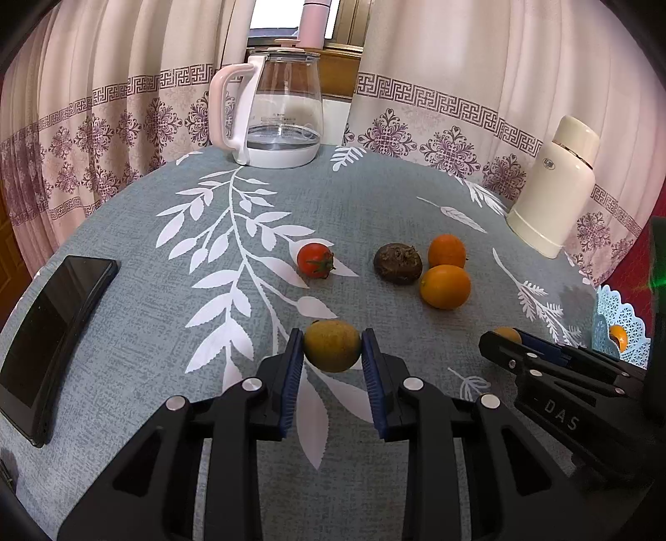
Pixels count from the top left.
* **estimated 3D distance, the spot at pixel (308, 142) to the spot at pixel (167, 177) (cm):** 21.4
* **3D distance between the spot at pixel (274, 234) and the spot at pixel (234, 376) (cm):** 13.6
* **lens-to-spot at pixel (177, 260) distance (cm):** 18.2
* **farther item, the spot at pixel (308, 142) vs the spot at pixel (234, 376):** spot at pixel (308, 142)
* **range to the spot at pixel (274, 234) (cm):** 22.7
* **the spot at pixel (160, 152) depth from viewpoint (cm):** 49.6
